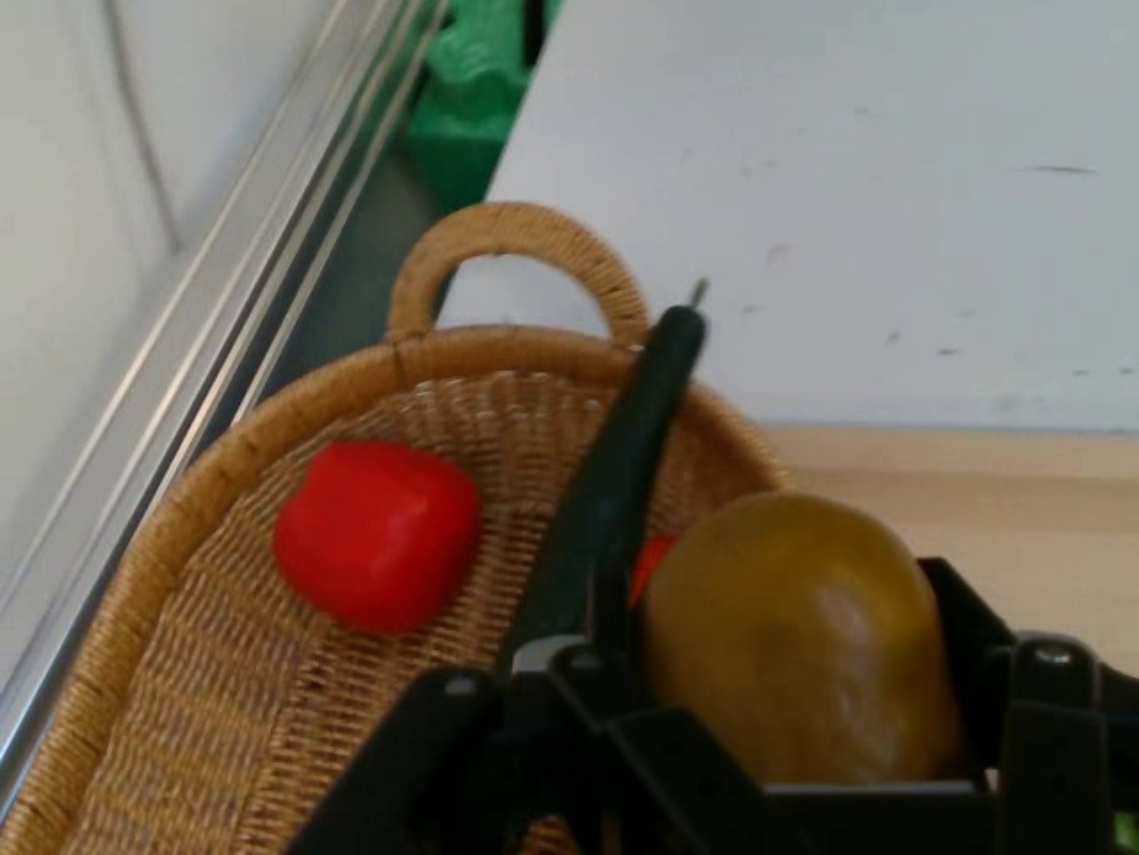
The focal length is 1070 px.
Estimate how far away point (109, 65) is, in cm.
58.7
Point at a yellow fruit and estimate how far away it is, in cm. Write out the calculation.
Location: (792, 627)
Opposite edges: (643, 638), (940, 638)
Span in the image = 940 - 643 = 297 px
Actual span ~ 4.3 cm
Depth = focal length * actual span / span in the image = 1070 * 4.3 / 297 = 15.5 cm
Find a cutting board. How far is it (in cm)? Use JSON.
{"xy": [1029, 512], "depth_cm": 43.0}
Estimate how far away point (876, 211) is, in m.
0.550
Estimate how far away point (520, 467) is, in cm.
46.2
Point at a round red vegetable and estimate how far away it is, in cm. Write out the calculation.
Location: (378, 533)
Opposite edges: (301, 488), (464, 580)
Span in the image = sqrt((464 - 301)**2 + (580 - 488)**2) = 187 px
Actual span ~ 7.3 cm
Depth = focal length * actual span / span in the image = 1070 * 7.3 / 187 = 41.8 cm
